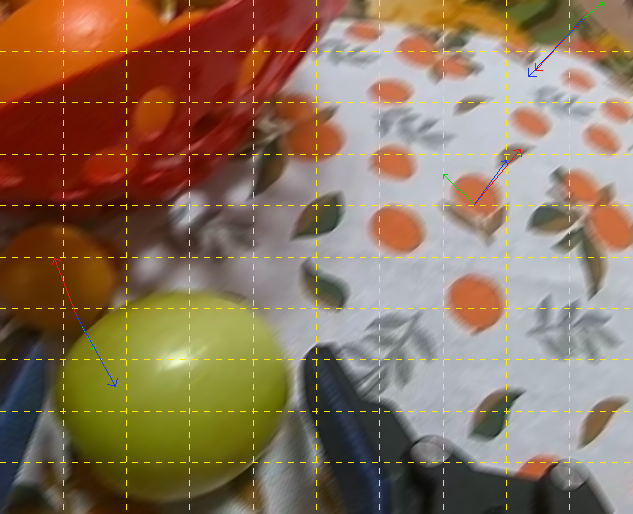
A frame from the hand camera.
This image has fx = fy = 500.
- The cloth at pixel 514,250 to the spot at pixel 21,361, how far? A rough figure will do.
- approximately 167 millimeters
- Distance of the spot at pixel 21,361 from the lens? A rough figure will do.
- approximately 94 millimeters
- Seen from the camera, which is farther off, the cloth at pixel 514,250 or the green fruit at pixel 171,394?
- the cloth
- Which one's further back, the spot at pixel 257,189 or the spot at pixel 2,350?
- the spot at pixel 257,189
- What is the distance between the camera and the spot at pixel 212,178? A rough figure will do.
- approximately 197 millimeters
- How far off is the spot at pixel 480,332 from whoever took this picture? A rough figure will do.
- approximately 162 millimeters
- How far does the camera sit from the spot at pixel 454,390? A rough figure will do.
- approximately 150 millimeters
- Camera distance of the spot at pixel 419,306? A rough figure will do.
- approximately 167 millimeters
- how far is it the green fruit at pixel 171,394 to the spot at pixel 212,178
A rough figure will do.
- approximately 119 millimeters
